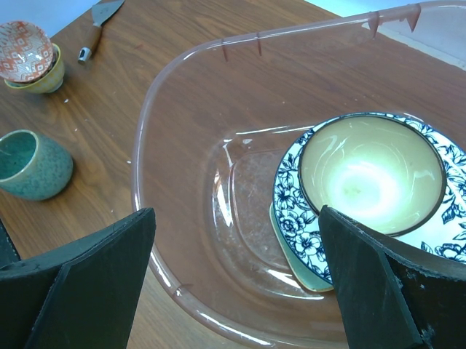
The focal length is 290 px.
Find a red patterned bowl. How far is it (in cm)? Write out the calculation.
Position in the image: (26, 49)
Edges: (26, 22), (26, 81)
Apparent size = 81 - 22 = 59 px
Physical size ≈ 10.9 cm
Distance = focal length * physical size / apparent size = 290 * 10.9 / 59 = 53.6 cm
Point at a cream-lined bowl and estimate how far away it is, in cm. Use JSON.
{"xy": [368, 166], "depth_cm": 31.1}
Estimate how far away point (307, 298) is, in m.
0.35
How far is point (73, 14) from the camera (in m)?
0.71
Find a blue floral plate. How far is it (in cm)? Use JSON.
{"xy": [440, 236], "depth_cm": 28.5}
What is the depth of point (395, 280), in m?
0.08
